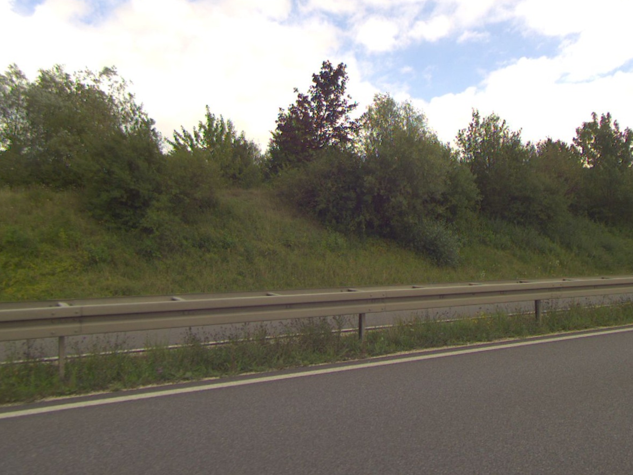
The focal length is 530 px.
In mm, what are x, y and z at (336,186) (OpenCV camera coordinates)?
(1002, -2520, 27130)

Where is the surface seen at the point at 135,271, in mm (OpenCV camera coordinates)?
(-6573, 1195, 19228)

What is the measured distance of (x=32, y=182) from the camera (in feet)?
82.4

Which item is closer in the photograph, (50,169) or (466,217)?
(50,169)

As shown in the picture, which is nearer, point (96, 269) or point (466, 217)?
point (96, 269)

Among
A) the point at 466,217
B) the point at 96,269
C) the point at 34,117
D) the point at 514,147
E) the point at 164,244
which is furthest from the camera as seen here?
the point at 514,147

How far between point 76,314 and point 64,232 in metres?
16.0

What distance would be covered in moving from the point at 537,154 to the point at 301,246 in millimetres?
18409

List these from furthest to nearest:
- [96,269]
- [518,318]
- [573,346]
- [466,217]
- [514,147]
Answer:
[514,147]
[466,217]
[96,269]
[518,318]
[573,346]

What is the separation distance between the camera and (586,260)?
33.0 metres

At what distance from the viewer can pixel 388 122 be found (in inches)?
1029

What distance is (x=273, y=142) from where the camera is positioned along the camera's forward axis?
36.7m

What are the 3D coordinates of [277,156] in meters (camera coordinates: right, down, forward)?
(-2.74, -5.40, 36.71)

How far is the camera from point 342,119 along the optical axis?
29.0m

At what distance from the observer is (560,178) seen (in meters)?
35.8

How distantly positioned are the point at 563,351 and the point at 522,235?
1065 inches

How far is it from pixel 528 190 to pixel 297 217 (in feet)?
51.2

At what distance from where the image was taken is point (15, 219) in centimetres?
1994

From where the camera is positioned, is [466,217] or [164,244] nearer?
[164,244]

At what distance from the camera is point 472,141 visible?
110 ft

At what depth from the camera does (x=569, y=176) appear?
40026 millimetres

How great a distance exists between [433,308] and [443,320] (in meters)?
0.26

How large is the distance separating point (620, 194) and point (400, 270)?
1012 inches
